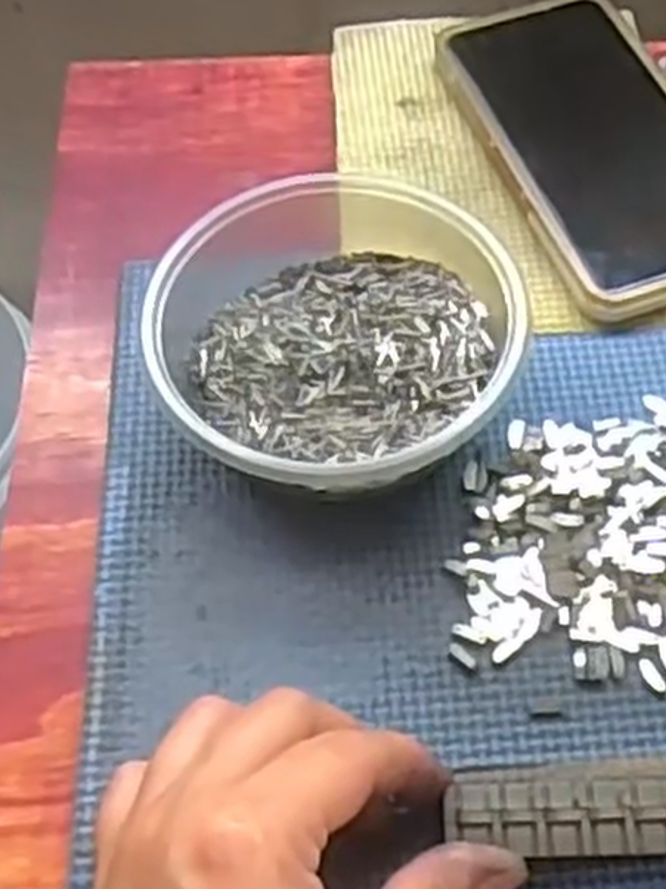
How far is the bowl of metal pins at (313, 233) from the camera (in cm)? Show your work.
Edge pixels: (140, 331), (530, 331)
True span ~ 12.2 cm
Span in the image = 530 - 140 = 390 px
Focal length ~ 1160 px
Distance from the camera = focal length * true span / span in the image = 1160 * 12.2 / 390 = 36.3 cm
